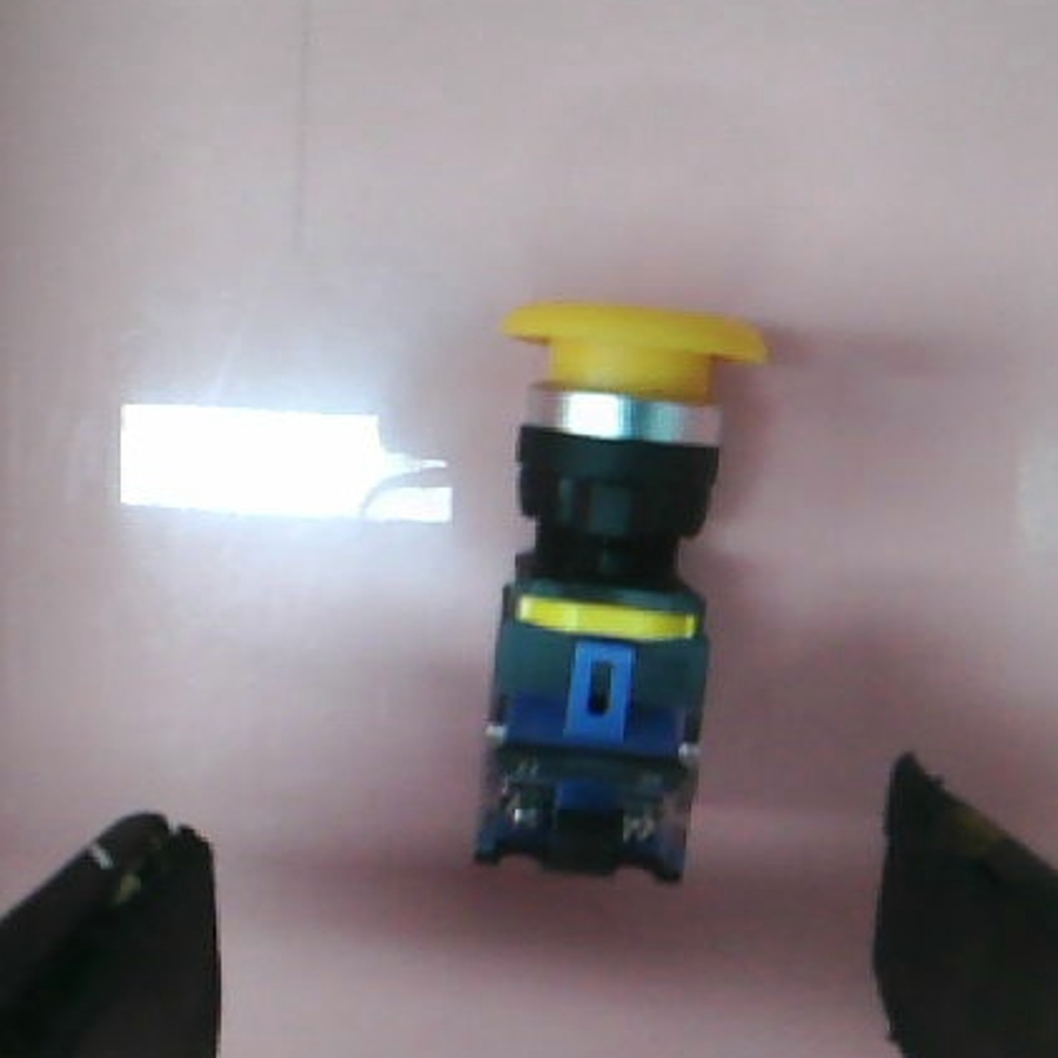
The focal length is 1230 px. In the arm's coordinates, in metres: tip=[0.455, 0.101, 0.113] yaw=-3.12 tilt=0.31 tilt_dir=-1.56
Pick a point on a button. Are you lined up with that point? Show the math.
Button: pixel (604, 616)
Where the gripper would land: (542, 780)
Error right in the picture ≈ 0.008 m
Error up in the picture ≈ 0.022 m
Picture right, in the arm's axes = (cos(yaw), sin(yaw)) = (cos(-3.12), sin(-3.12)) = (-1.000, -0.022)
Picture up, in the arm's axes = (-sin(yaw), cos(yaw)) = (0.022, -1.000)
Move = error right × picture right + error up × picture up = 0.008 × (-1.000, -0.022) + 0.022 × (0.022, -1.000) = (-0.008, -0.022) m
New position = tip + move = (0.455, 0.101) + (-0.008, -0.022) = (0.447, 0.079) m
Length of the move = √((-0.008)² + (-0.022)²) = 0.023 m
Lined up (within 0.02 m)? 0.023 ≥ 0.02, so no
